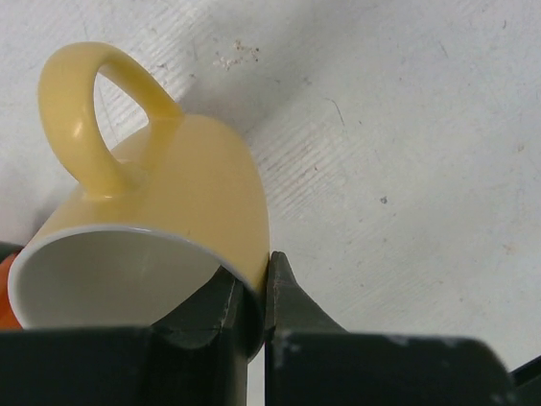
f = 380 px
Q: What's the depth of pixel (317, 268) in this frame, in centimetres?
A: 26.8 cm
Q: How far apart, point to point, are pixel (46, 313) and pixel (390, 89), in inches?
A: 8.0 in
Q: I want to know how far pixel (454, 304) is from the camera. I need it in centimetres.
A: 29.1 cm
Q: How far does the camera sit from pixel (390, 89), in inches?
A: 8.7 in
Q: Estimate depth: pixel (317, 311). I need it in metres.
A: 0.085 m
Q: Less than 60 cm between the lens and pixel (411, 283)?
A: yep
